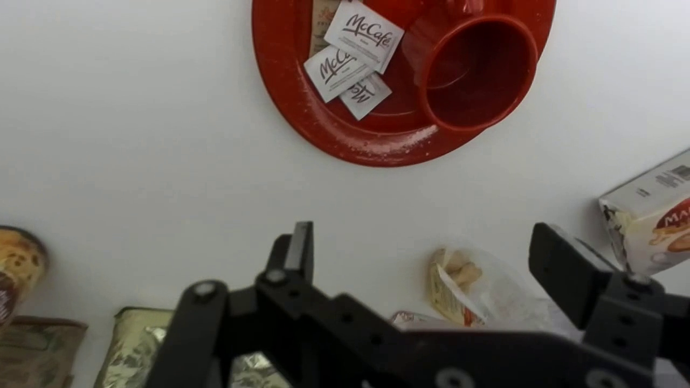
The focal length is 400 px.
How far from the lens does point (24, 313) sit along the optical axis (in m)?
0.475

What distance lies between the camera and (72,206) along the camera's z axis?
0.410 metres

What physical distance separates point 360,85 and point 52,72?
0.270 metres

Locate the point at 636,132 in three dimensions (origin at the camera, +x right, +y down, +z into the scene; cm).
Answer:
(32.6, -7.1, 44.6)

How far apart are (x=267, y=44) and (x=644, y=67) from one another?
1.241ft

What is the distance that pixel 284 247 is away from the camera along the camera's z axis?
0.141 metres

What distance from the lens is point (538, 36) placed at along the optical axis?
13.88 inches

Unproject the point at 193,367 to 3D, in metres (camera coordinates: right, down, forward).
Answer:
(-0.032, 0.036, 0.083)

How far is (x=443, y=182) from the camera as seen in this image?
452 millimetres

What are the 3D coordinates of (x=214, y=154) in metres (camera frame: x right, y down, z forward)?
(-0.133, -0.041, 0.398)

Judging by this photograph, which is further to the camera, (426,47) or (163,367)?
(426,47)

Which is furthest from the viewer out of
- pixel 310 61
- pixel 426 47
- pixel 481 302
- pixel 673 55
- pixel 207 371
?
pixel 481 302

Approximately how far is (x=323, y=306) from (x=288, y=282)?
0.020 meters

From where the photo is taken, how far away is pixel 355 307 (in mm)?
96

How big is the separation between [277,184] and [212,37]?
0.510 ft

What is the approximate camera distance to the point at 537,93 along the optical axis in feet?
1.330

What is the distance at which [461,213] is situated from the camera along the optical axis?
480mm

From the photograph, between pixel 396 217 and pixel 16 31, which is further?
pixel 396 217

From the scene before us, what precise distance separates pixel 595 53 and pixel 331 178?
291 millimetres

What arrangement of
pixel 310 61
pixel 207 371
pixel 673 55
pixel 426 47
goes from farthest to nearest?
pixel 673 55 > pixel 310 61 > pixel 426 47 > pixel 207 371

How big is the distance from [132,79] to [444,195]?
0.340 metres

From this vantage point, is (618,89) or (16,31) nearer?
(16,31)

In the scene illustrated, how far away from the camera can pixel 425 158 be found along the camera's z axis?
1.370 ft
